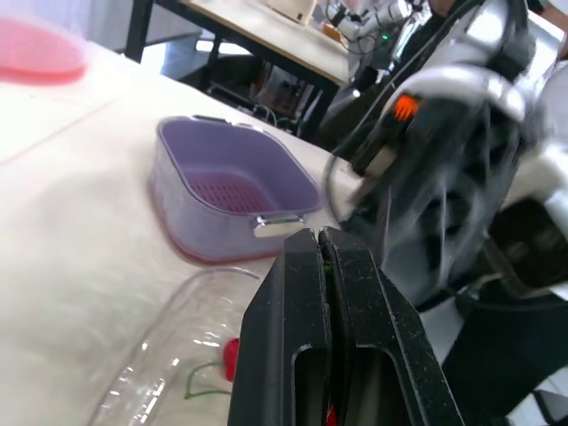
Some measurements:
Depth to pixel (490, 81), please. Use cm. 12.4 cm.
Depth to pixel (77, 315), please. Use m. 0.233 m.
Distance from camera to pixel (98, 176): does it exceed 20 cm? Yes.
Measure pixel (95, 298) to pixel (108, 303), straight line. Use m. 0.010 m.
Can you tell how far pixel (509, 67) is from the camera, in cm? 13.6 cm.
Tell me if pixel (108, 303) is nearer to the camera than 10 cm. No.
